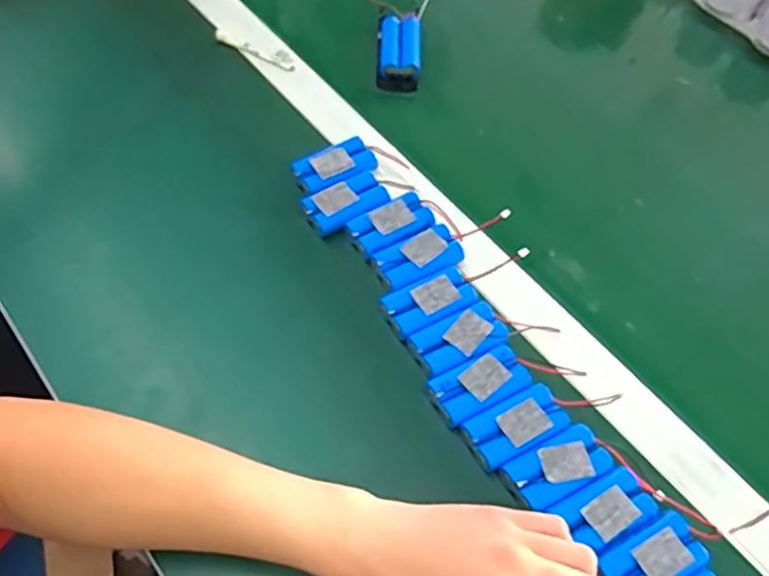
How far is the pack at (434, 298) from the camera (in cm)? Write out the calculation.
Edge pixels: (391, 319), (464, 280)
Real span: about 6.2 cm
Span in the image = sqrt((464 - 391)^2 + (319 - 280)^2) = 83 px
Focal length: about 630 px
Depth = focal length * real span / span in the image = 630 * 6.2 / 83 = 47.1 cm
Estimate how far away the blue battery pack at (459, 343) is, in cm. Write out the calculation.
Edge pixels: (422, 360), (499, 319)
Real span: about 6.3 cm
Span in the image = sqrt((499 - 422)^2 + (360 - 319)^2) = 87 px
Depth = focal length * real span / span in the image = 630 * 6.3 / 87 = 45.6 cm
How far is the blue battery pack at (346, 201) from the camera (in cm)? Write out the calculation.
Edge pixels: (309, 222), (383, 188)
Real span: about 6.6 cm
Span in the image = sqrt((383 - 309)^2 + (222 - 188)^2) = 81 px
Depth = focal length * real span / span in the image = 630 * 6.6 / 81 = 51.3 cm
